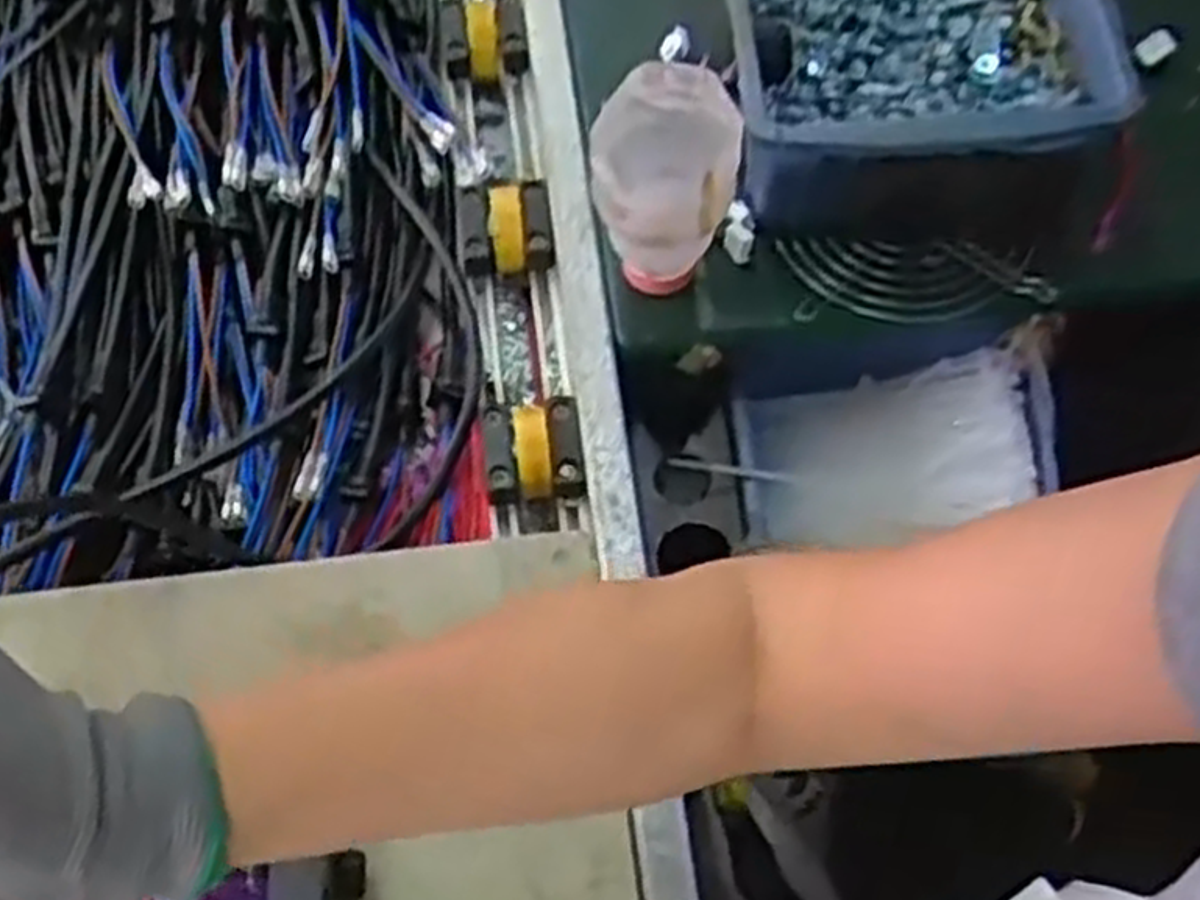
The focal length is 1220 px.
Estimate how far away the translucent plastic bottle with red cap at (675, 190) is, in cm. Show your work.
Edge pixels: (659, 59), (659, 294)
Real size ≈ 11.2 cm
Size in the image = 294 − 59 = 235 px
Distance = focal length × real size ÷ size in the image = 1220 × 11.2 ÷ 235 = 58.1 cm
